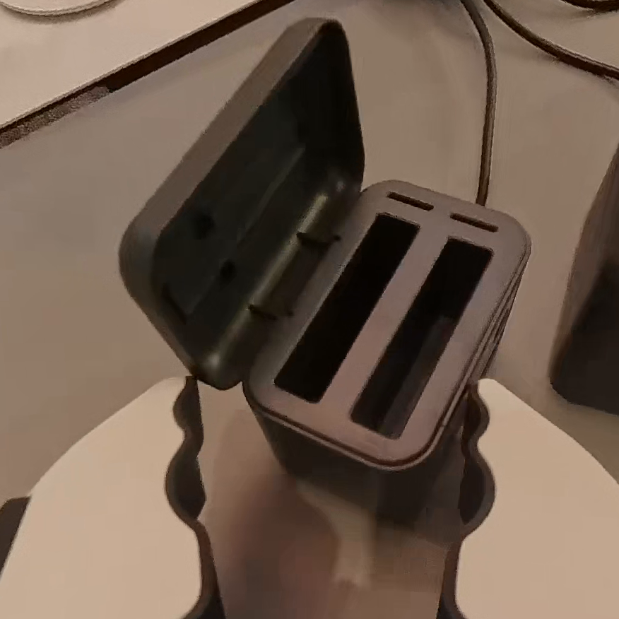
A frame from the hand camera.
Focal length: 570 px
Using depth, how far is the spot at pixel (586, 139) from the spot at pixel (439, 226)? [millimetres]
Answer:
118 mm.
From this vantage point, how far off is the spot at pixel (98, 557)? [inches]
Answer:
2.9 in.
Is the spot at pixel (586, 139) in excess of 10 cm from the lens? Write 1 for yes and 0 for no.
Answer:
1
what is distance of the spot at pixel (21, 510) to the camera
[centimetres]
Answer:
8.3 cm.
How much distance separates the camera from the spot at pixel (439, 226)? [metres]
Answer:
0.148 m.
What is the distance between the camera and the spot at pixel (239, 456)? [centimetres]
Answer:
17.3 cm.
